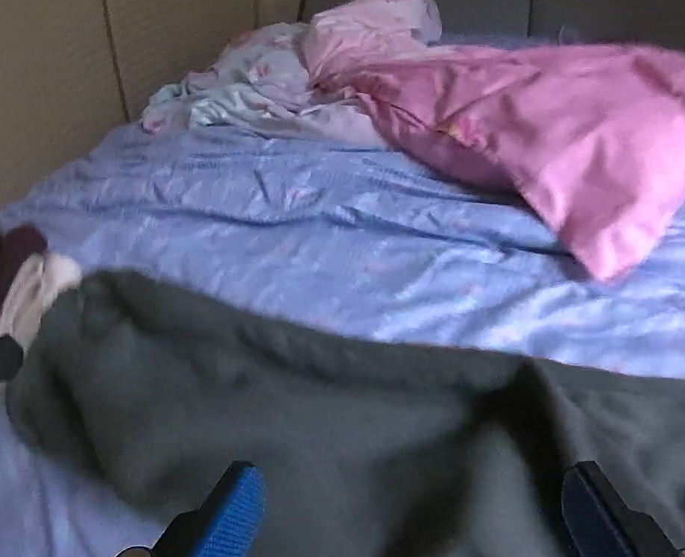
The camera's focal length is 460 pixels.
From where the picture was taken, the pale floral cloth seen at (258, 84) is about 35.7 inches away.
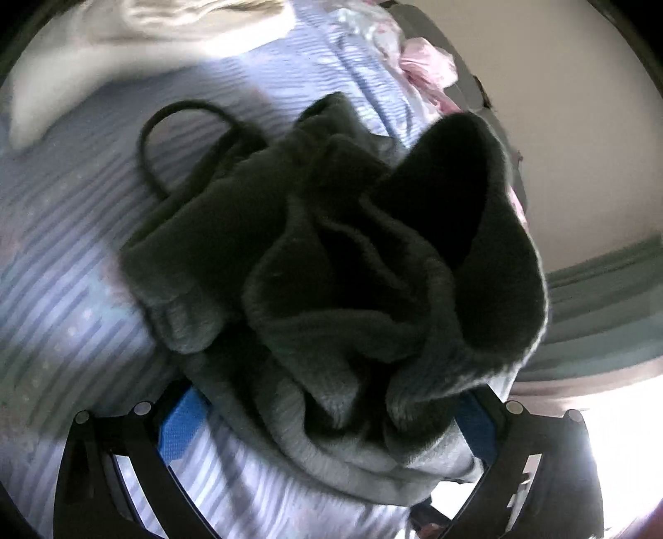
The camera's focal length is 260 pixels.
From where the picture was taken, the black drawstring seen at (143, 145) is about 3.2 inches away.
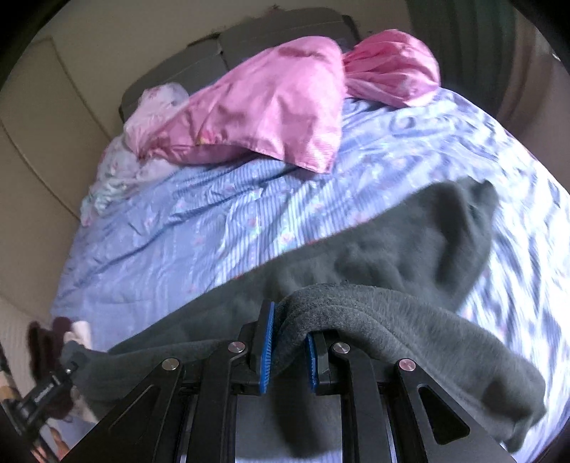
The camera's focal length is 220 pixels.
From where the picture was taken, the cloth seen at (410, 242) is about 9.3 inches away.
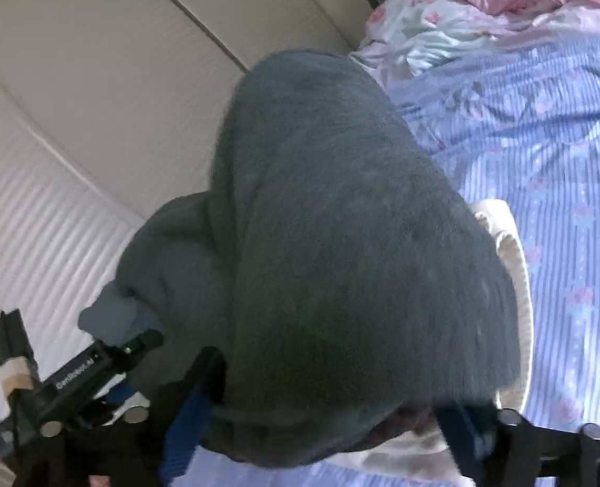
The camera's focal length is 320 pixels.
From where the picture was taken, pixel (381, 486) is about 7.4 inches away.
